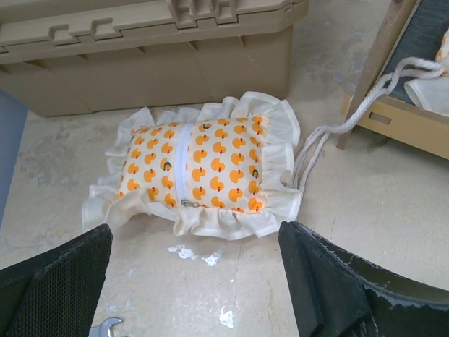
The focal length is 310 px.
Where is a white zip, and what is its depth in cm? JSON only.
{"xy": [184, 137], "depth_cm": 38.0}
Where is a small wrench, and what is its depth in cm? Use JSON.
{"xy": [100, 333], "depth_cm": 36.7}
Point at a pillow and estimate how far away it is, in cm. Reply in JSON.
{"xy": [200, 164], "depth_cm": 36.0}
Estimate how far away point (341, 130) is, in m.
0.336
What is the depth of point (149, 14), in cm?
29.1
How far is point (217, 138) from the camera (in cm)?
37.1
